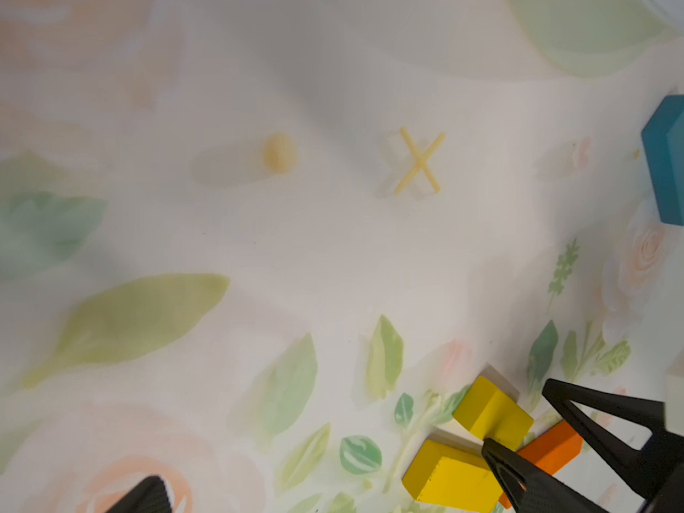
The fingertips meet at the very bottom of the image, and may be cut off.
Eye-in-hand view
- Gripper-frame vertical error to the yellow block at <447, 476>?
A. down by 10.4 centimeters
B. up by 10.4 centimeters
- A. down by 10.4 centimeters
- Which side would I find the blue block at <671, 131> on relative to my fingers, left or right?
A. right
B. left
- A. right
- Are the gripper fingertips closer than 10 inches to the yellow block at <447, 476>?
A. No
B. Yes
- B. Yes
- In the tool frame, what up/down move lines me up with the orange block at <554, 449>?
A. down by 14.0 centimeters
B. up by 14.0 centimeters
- A. down by 14.0 centimeters
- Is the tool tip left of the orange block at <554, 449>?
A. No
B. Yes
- B. Yes
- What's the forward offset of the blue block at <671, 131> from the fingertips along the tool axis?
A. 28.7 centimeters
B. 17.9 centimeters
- B. 17.9 centimeters
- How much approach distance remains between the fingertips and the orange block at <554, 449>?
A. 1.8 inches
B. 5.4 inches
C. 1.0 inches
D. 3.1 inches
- B. 5.4 inches
